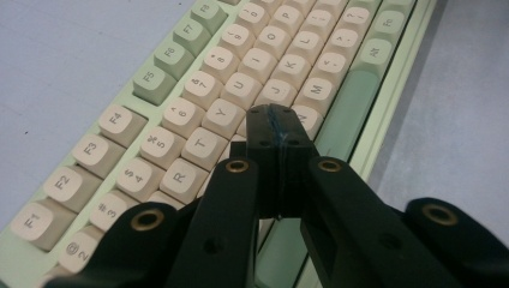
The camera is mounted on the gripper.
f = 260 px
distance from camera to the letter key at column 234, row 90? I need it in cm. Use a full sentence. The distance between the lens and the letter key at column 234, row 90 is 13.7 cm.
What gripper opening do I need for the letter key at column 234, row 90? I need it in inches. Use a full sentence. The letter key at column 234, row 90 is roughly 0.6 in across.
